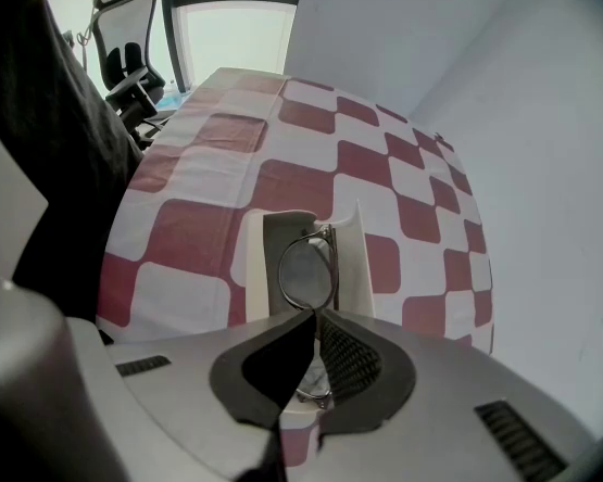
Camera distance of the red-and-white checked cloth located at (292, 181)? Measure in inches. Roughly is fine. 7 inches.
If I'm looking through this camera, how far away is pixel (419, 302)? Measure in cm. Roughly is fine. 17 centimetres.
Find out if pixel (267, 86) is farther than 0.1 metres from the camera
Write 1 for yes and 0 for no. 1
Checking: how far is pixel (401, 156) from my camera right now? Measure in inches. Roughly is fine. 9 inches.
